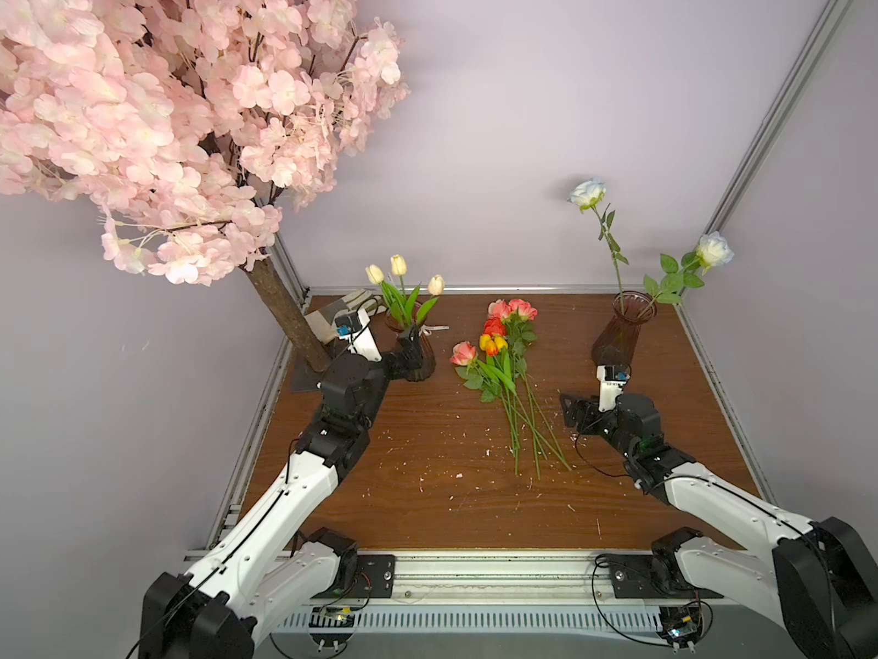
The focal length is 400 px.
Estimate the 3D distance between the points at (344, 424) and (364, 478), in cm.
34.1
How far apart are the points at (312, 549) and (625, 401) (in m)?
0.568
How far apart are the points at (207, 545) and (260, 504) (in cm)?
52.9
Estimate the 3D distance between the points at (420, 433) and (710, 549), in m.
0.593
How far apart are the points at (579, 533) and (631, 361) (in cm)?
44.3
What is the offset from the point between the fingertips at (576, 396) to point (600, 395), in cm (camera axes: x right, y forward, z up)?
2.0, -9.7, 1.9
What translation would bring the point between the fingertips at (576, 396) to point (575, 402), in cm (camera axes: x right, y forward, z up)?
-2.8, -9.7, 0.6
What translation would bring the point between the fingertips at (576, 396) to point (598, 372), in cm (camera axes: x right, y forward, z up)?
2.4, -7.8, 6.1
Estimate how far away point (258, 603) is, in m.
0.489
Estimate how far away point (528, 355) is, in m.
1.085
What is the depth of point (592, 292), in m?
1.229
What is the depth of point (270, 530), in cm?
45.5
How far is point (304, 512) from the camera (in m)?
0.502
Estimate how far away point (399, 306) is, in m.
0.903
